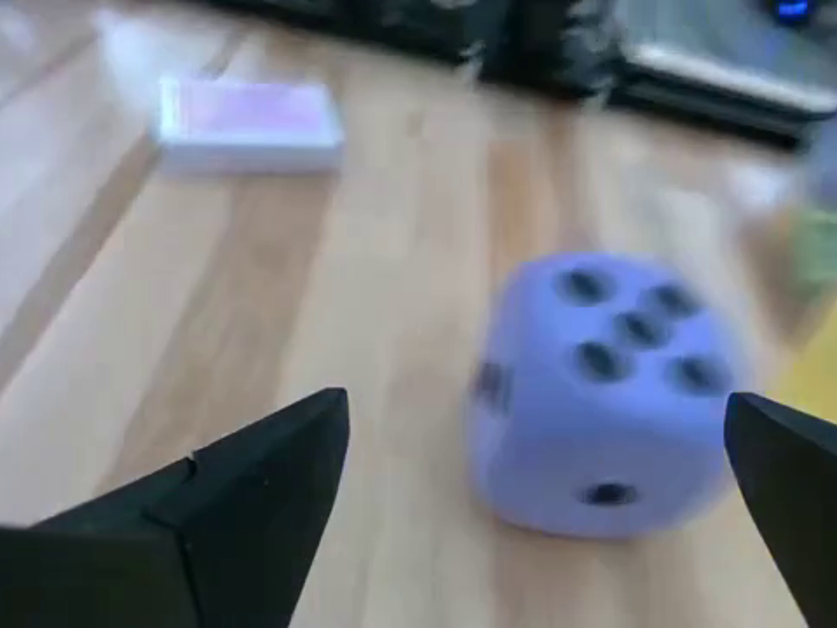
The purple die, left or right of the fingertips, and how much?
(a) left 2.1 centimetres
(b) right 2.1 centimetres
b
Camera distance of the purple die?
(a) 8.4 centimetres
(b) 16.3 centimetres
b
